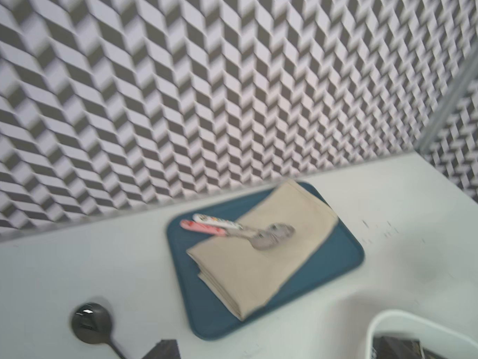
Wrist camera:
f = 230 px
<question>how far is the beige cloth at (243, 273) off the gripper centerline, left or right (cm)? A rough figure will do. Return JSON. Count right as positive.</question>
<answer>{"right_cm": -3}</answer>
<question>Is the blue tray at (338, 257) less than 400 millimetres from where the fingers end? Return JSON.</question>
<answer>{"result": true}</answer>
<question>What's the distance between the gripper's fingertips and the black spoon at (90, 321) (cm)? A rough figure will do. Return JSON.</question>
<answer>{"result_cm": 31}</answer>
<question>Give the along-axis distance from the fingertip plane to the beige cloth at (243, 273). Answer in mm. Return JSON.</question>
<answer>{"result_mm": 207}</answer>
